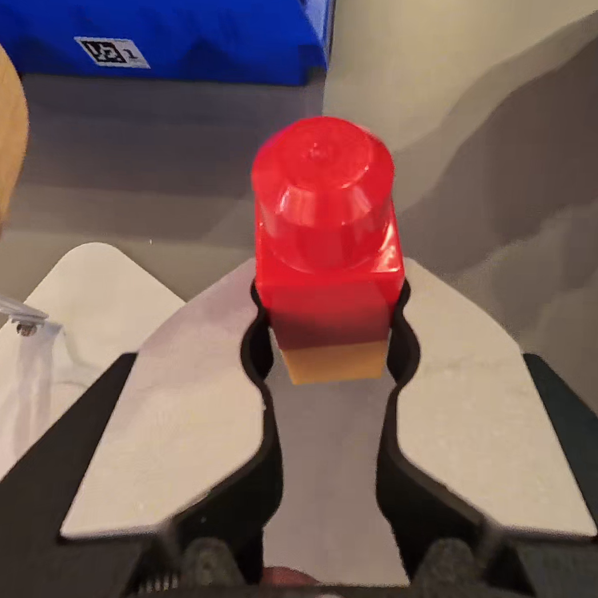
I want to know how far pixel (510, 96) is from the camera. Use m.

0.321 m from the camera.

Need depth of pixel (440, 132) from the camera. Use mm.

Maybe 323 mm.

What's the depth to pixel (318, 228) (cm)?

8.6 cm.

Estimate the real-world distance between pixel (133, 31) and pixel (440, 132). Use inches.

~8.3 in

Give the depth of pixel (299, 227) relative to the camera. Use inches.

Depth: 3.4 in.

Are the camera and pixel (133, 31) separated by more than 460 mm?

no

